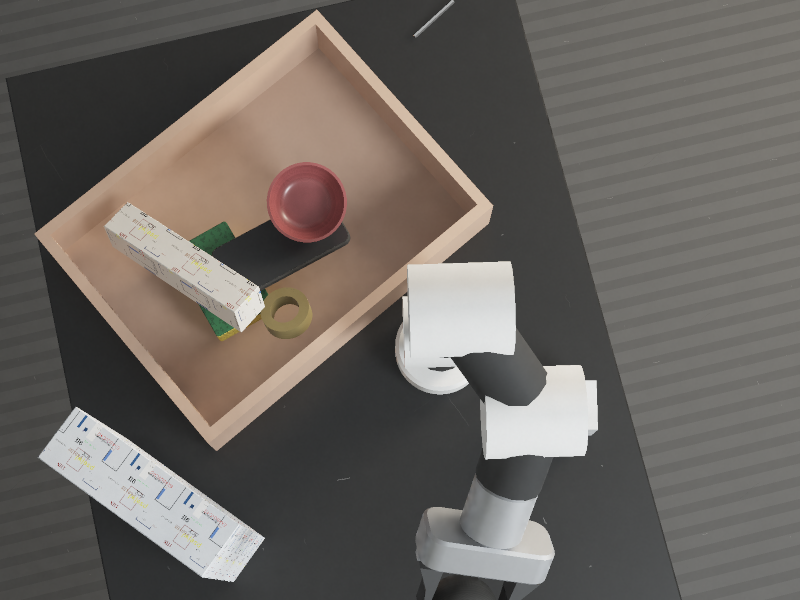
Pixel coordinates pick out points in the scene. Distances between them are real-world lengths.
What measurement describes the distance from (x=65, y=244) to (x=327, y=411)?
0.350m

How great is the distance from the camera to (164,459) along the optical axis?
1.616m

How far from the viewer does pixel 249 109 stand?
1696 mm

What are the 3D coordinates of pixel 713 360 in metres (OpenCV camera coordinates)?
(0.554, 0.107, 2.590)

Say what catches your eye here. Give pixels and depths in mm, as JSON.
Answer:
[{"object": "bowl", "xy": [306, 202], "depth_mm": 1613}]

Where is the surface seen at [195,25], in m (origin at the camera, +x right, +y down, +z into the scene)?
(-0.379, -0.509, 2.714)

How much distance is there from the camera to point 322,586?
158.8 centimetres

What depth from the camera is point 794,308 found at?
2.610 m

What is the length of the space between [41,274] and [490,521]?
1574mm

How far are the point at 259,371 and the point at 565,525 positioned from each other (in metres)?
0.378

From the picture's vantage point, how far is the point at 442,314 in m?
1.133

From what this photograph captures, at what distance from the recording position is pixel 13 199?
8.677 feet

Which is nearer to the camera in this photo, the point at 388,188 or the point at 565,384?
the point at 565,384

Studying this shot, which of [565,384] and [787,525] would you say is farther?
[787,525]

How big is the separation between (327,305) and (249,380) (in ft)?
0.397

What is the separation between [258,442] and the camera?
1620 mm

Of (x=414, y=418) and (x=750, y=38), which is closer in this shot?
(x=414, y=418)

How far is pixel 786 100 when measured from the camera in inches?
105.89
